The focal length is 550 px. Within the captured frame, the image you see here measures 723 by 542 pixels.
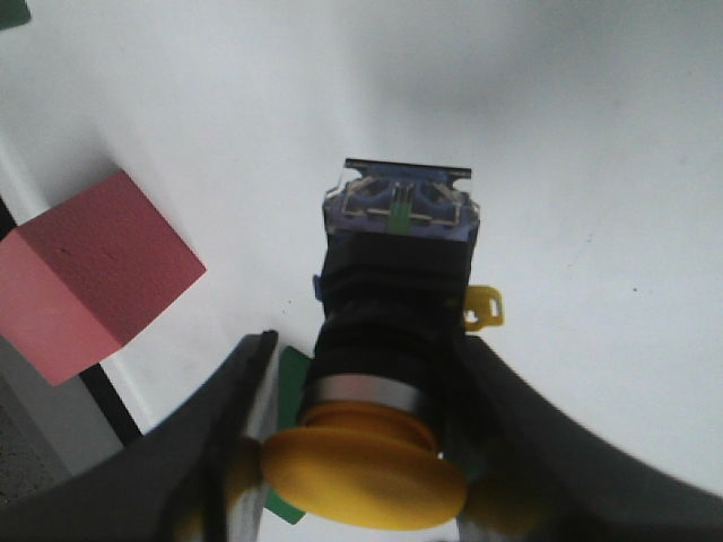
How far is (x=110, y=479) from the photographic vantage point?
6.7cm

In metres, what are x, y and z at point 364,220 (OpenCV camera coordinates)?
(0.000, -0.006, 0.121)

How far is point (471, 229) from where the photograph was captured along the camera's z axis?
119mm

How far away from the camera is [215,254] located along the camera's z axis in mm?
260

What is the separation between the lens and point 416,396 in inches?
3.87

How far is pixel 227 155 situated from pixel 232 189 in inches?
0.60

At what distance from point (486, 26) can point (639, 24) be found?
1.67 inches

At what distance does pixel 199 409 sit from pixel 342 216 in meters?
0.053

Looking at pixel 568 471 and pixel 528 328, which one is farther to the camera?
pixel 528 328

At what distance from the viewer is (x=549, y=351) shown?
0.219m

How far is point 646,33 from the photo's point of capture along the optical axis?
0.156 m

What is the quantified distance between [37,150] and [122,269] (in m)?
0.093

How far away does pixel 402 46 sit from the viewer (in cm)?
18.3

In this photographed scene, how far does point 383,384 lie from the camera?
98mm

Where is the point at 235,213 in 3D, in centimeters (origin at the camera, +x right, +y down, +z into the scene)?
(-5.6, -1.4, 24.3)

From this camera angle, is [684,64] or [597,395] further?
[597,395]

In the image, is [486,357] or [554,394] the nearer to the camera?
[486,357]

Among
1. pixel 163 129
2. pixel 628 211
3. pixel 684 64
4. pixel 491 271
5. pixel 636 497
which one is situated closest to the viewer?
pixel 636 497

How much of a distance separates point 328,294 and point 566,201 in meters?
0.107

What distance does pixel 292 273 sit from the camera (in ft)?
0.816

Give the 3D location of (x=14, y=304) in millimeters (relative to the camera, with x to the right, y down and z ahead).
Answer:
(-144, 24, 231)

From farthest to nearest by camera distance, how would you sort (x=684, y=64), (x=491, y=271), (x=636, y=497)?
(x=491, y=271) > (x=684, y=64) > (x=636, y=497)

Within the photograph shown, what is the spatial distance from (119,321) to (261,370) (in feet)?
0.441
